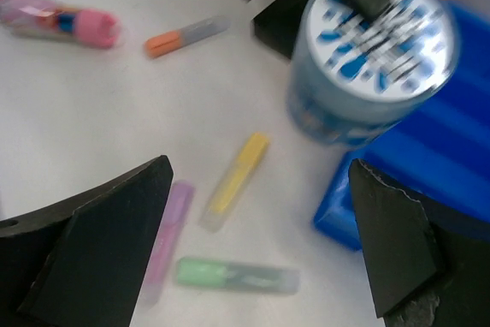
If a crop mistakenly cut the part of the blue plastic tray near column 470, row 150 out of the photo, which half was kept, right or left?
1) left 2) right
1
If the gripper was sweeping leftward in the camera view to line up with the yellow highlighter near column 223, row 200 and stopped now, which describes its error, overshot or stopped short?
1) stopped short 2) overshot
1
